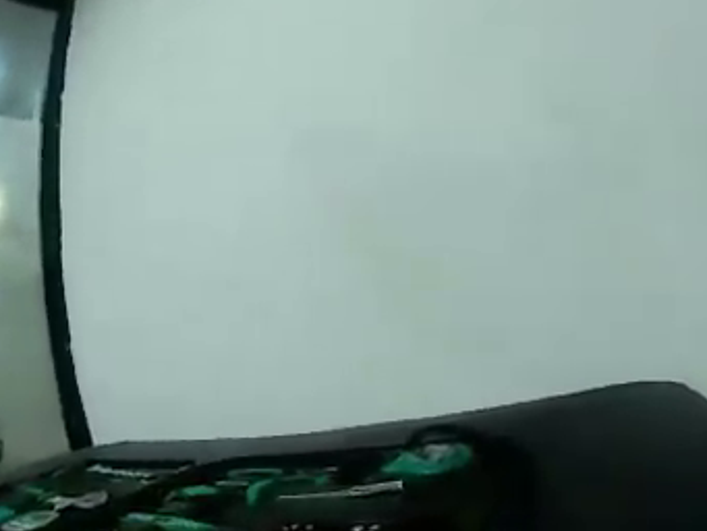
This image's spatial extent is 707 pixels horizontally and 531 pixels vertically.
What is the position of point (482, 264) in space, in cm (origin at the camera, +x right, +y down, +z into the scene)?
(16.8, -0.5, 56.1)

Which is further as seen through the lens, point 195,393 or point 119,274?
point 119,274

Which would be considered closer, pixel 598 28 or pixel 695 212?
pixel 695 212

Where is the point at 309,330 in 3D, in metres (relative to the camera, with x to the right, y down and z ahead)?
(-0.067, 0.100, 0.665)

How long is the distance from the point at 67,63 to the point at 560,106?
1421 mm

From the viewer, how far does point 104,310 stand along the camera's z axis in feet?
2.98

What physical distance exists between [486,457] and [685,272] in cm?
40.4

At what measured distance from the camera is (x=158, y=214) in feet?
2.73

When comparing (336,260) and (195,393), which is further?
(195,393)

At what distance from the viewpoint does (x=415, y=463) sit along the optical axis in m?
0.26

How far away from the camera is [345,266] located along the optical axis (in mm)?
645

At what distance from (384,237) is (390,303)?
0.09 metres

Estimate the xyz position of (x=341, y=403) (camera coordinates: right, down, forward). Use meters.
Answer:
(-0.018, 0.206, 0.635)

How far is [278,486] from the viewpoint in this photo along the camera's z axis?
274 mm

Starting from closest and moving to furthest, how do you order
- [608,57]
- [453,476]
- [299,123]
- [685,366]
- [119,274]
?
[453,476]
[685,366]
[608,57]
[299,123]
[119,274]

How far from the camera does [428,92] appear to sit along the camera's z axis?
0.60m

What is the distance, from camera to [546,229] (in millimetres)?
525

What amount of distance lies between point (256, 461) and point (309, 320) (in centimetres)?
32.2

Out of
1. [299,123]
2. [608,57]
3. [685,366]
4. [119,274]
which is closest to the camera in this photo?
[685,366]

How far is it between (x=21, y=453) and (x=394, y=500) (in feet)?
3.51

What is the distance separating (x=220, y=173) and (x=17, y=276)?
0.68m

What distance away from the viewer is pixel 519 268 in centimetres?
53.9

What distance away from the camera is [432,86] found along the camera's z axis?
1.971ft
